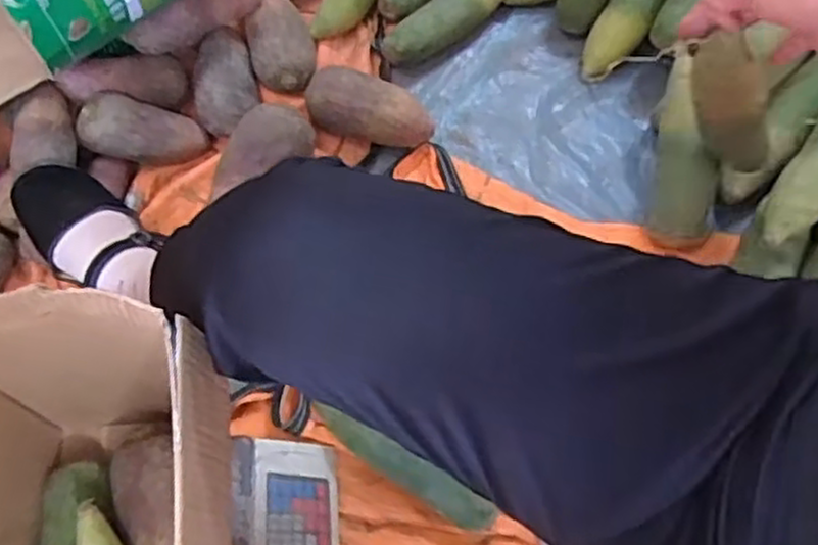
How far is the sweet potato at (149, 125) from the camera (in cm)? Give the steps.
Endpoints: (77, 116), (207, 149)
Real size: about 14.4 cm
Size in the image = sqrt((207 - 77)^2 + (149 - 116)^2) = 134 px
Focal length: about 760 px
Depth = focal length * real size / size in the image = 760 * 14.4 / 134 = 81.7 cm
